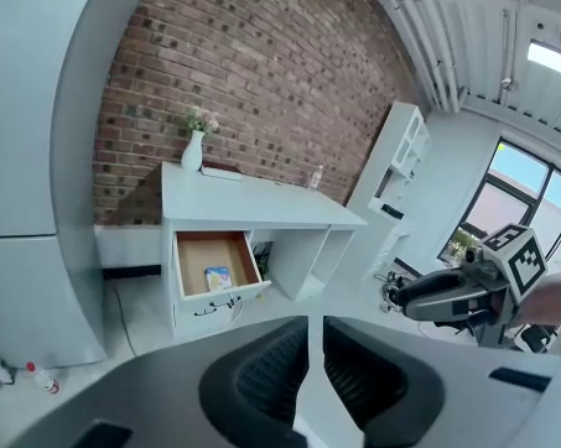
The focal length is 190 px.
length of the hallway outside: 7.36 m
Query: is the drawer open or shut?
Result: it's open
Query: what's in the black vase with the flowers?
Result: the vase is white, not black
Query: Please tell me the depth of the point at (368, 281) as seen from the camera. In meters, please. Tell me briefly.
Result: The point at (368, 281) sits 2.01 metres from the camera.
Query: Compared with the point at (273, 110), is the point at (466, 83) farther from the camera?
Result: Yes.
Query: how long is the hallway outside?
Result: 7.36 m
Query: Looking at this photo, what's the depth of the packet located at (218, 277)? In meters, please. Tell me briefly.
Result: From where the picture was taken, the packet located at (218, 277) is about 0.76 metres away.
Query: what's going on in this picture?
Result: it's a wide-angle view from a gripper in a bright room, facing a white piece of furniture against a brick wall, with another gripper-like device on the right.
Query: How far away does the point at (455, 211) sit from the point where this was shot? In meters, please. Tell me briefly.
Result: In camera coordinates, the point at (455, 211) has a depth of 2.02 metres.
